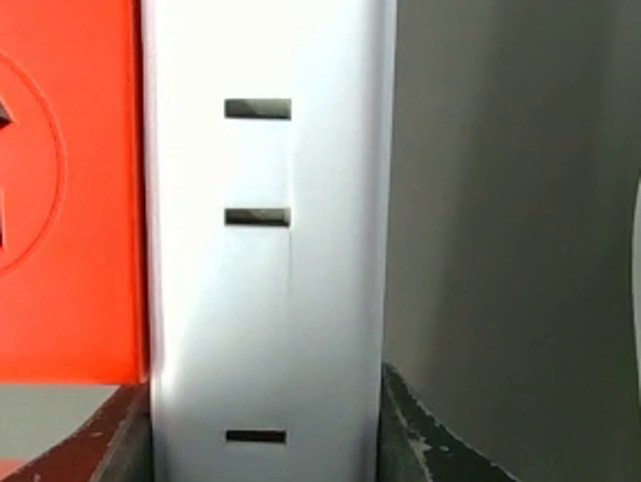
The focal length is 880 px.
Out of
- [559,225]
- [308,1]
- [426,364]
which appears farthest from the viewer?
[426,364]

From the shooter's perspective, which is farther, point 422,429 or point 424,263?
point 424,263

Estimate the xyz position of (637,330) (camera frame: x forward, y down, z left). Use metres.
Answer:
(0.156, 0.016, -0.056)

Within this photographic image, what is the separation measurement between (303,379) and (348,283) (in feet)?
0.046

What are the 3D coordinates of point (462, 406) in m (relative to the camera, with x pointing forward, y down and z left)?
(0.194, 0.037, -0.031)

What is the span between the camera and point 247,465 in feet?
0.378

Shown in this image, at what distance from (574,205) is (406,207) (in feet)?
0.149

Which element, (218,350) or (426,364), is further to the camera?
(426,364)

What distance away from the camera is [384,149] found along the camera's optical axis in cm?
10.7

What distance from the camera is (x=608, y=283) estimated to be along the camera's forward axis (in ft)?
0.549

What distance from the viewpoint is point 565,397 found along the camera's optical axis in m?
0.174

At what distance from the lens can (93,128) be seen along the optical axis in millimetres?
106

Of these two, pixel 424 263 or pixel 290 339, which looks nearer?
pixel 290 339

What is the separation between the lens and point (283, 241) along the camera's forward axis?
108 millimetres

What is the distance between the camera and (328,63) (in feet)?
0.338

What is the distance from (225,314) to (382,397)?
0.107 ft

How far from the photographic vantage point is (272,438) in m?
0.115

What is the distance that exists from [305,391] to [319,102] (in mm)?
37

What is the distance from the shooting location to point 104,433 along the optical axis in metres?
0.109

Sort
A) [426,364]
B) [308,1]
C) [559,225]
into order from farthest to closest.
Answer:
[426,364]
[559,225]
[308,1]

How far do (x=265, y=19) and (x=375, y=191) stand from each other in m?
0.024

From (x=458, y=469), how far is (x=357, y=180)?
3.6 cm

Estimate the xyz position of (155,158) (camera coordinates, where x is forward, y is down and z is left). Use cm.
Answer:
(10.5, -1.0, 2.0)
